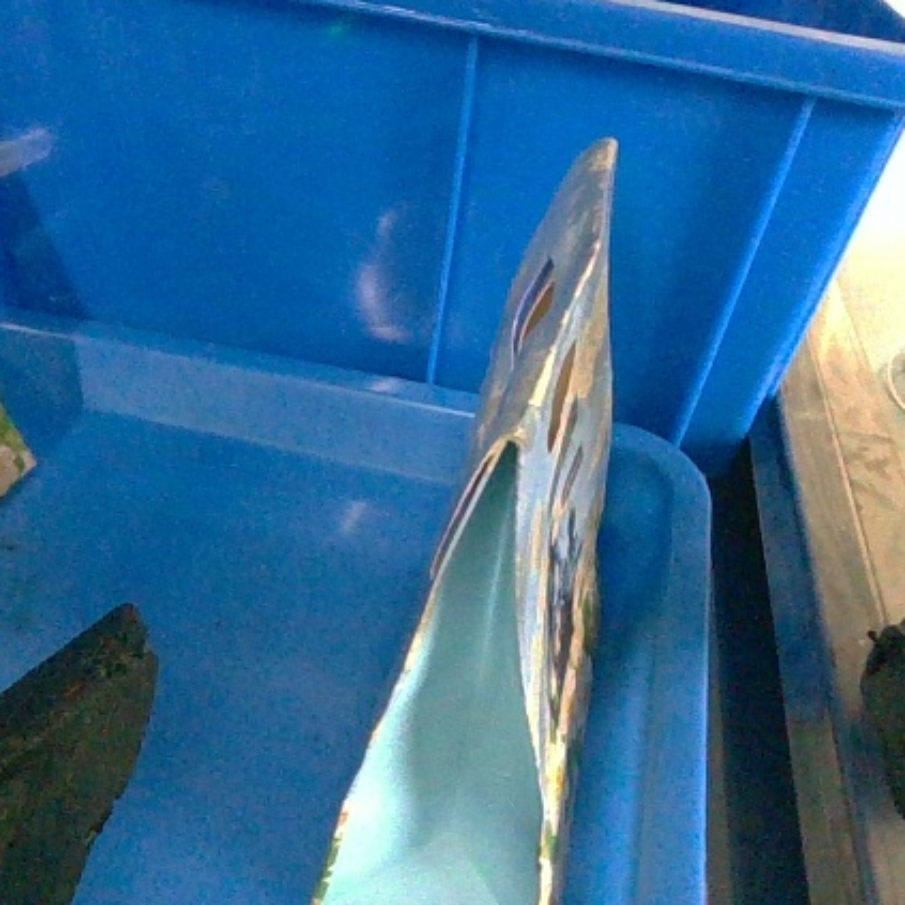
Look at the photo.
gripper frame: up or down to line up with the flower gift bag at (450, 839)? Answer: down
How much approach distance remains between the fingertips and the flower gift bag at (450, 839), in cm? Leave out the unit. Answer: 4.5
